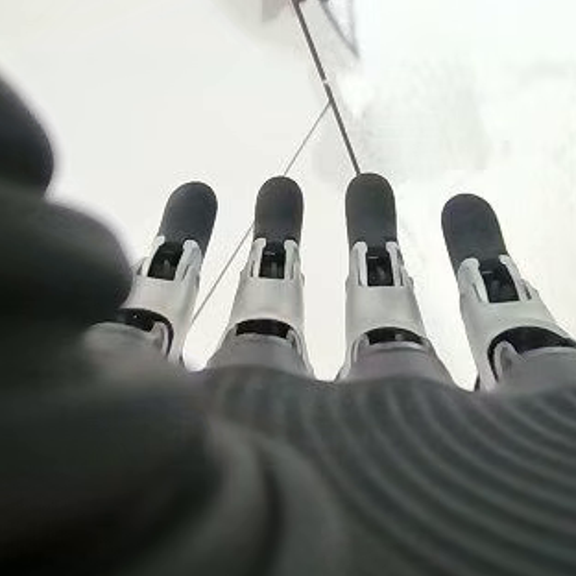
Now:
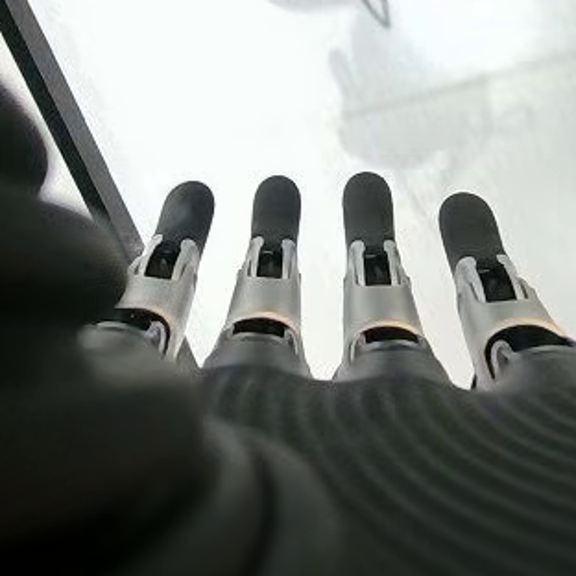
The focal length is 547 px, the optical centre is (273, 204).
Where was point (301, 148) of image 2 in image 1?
out of view
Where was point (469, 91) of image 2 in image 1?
out of view
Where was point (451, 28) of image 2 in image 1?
out of view
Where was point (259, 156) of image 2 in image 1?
out of view
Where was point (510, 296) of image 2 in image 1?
on the gripper
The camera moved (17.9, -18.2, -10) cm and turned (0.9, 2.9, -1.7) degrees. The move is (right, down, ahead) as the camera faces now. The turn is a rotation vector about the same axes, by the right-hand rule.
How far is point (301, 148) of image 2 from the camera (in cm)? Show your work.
In image 1: out of view, so can't triangulate
Depth by eye ≈ 60.2 cm
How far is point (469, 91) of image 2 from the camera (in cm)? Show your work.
In image 1: out of view, so can't triangulate
Depth by eye ≈ 53.7 cm
